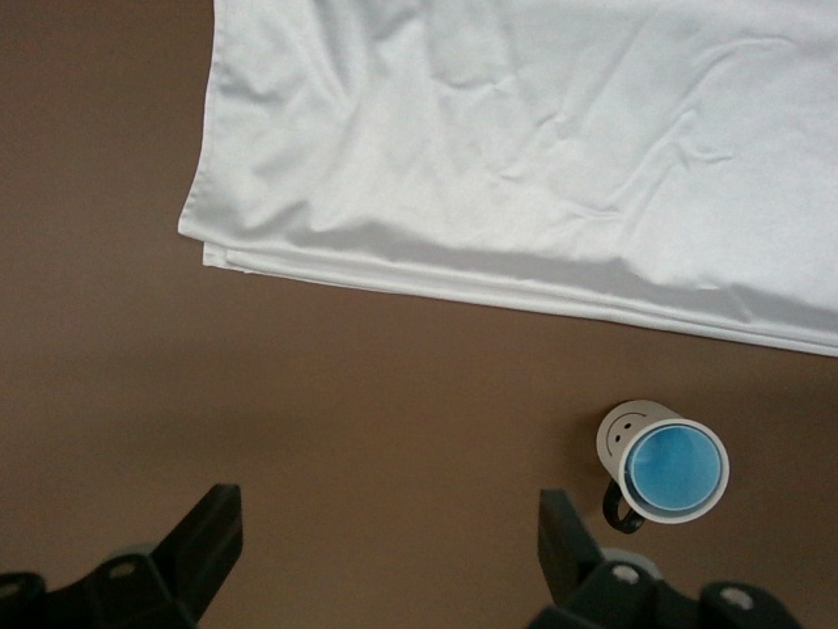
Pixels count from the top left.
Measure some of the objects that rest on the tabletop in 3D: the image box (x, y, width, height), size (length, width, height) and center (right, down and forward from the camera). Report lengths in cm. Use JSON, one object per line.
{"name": "white mug", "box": [597, 400, 132, 133], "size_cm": [12.2, 9.5, 8.9], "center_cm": [21.0, 14.1, 47.5]}

